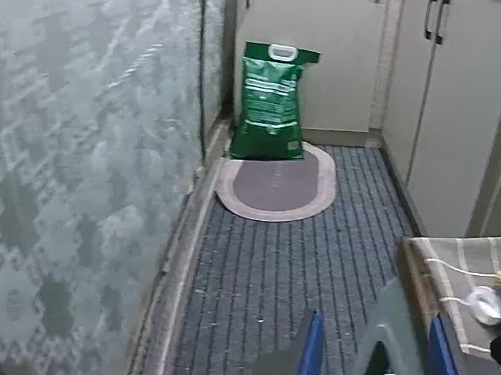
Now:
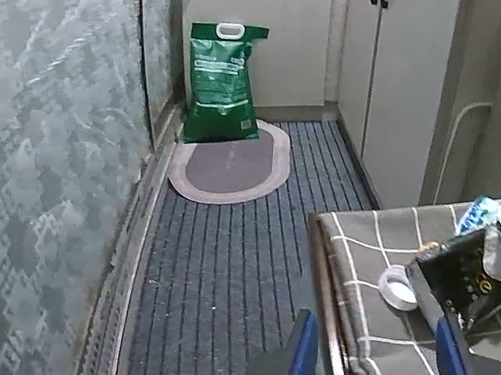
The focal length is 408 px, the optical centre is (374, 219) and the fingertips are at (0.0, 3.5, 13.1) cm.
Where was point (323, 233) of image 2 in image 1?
[416, 255]
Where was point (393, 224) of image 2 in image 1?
[474, 251]
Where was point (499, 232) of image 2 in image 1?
out of view
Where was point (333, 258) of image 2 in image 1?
[427, 277]
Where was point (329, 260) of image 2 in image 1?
[423, 279]
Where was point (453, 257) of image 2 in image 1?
out of view
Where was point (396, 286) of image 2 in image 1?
[482, 304]
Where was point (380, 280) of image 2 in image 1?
[469, 298]
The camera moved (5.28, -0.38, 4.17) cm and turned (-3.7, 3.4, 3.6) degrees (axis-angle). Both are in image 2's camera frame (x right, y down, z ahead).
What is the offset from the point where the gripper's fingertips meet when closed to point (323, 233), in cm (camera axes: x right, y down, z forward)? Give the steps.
In image 1: (416, 255)
Lens distortion: small
Without the rotation = (416, 255) rotated by (3.7, -3.4, -3.6) degrees = (393, 227)
Disparity in x = 393 - 323 = 70 px
Pixels from centre = 393 - 374 = 19 px
Depth = (focal length * move right - pixels from centre * move ahead) / disparity = (408 * 5.28 - 19 * 4.17) / 70 = (2154.24 - 79.23) / 70 = 2075.01 / 70 = 29.6 cm
Right of the camera = (x - centre x) * depth / focal length = (323 - 374) * 29.6 / 408 = -3.7 cm
Down from the camera = (y - centre y) * depth / focal length = (233 - 219) * 29.6 / 408 = 1.0 cm
From the fingertips = (right, down, depth) - fingertips = (-3.7, 1.0, 29.6) - (0.0, 3.5, 13.1) = (-3.7, -2.5, 16.5) cm
Between the fingers? no
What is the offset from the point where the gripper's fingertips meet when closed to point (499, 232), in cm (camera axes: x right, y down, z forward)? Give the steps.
In image 1: out of view, so can't triangulate
Depth: about 26.0 cm
Right of the camera: about 8.2 cm
Down from the camera: about 0.8 cm
From the fingertips = (right, down, depth) - fingertips = (8.2, 0.8, 26.0) - (0.0, 3.5, 13.1) = (8.2, -2.7, 12.9) cm
Between the fingers? no
